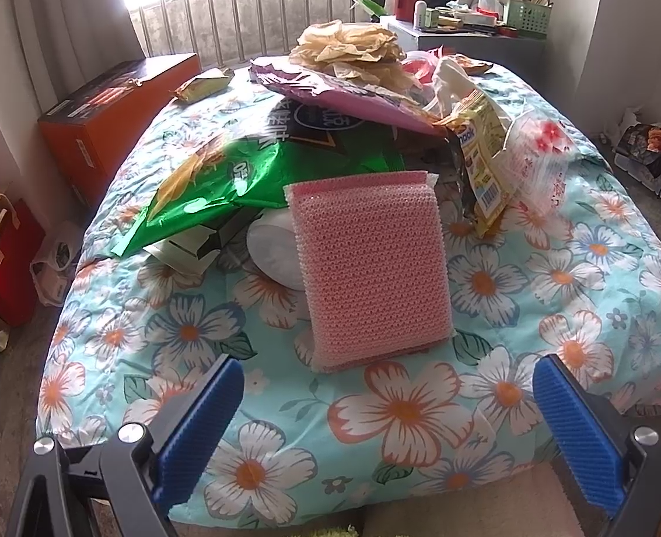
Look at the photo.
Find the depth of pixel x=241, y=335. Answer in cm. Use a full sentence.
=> From the lens, pixel x=241, y=335 is about 23.5 cm away.
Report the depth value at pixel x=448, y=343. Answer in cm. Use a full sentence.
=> The camera is separated from pixel x=448, y=343 by 21.4 cm.
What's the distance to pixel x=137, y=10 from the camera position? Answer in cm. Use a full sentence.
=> Measured from the camera, pixel x=137, y=10 is 160.9 cm away.
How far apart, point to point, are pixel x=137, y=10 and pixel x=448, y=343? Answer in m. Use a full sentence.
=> As the crow flies, pixel x=137, y=10 to pixel x=448, y=343 is 2.571 m.
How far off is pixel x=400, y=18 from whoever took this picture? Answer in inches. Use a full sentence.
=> From the lens, pixel x=400, y=18 is about 43.2 in away.
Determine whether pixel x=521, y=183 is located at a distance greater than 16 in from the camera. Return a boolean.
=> False
